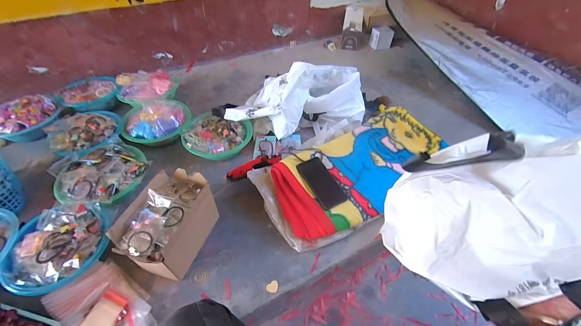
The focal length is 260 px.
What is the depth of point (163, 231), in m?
0.573
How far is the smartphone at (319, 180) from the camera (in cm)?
75.1
